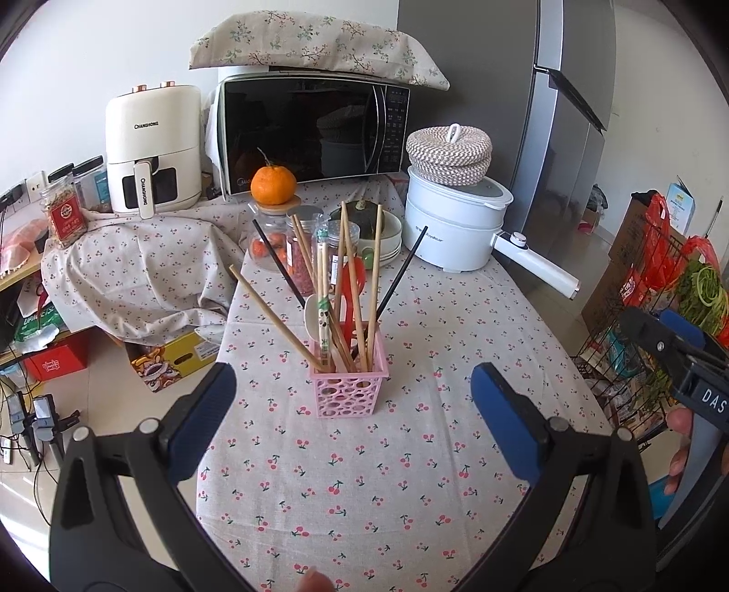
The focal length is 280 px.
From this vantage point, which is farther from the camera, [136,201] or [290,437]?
[136,201]

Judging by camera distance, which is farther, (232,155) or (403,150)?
(403,150)

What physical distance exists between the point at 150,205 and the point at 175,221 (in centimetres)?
7.7

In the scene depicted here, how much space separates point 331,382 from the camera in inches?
10.48

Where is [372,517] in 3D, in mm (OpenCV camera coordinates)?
(22, 241, 218)

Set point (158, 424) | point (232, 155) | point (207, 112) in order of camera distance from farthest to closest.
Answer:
point (207, 112) → point (232, 155) → point (158, 424)

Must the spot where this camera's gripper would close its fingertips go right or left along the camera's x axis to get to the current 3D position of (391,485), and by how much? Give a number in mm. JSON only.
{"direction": "right", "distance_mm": 43}

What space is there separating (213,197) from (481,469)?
0.722m

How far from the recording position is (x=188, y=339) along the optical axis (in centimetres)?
60.6

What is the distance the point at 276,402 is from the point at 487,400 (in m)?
0.296

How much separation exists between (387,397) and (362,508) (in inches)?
6.01

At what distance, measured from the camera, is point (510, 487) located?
0.233 metres

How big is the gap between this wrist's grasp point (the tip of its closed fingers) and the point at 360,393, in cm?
17.2

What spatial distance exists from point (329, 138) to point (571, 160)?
28.88 inches

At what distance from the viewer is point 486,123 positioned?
59.2 cm

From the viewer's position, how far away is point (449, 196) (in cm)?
46.7

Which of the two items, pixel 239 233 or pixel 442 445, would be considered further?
pixel 239 233

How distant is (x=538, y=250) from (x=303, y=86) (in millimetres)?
848

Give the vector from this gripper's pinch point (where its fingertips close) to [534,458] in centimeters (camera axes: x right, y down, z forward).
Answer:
(5.3, 1.6, -7.3)

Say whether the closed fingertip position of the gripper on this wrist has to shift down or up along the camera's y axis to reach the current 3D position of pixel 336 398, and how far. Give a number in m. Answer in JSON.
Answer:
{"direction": "down", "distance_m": 0.087}

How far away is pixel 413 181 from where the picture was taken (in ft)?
1.730

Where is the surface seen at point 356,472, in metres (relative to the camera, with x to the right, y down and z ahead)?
(0.004, 0.207, 0.261)

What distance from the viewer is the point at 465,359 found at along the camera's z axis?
1.313ft

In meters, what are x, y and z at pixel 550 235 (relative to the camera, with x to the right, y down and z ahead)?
(0.695, -0.178, 0.795)

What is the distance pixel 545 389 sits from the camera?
0.346m

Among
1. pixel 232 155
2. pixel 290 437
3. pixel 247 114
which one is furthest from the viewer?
pixel 232 155

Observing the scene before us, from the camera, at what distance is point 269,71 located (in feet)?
1.309
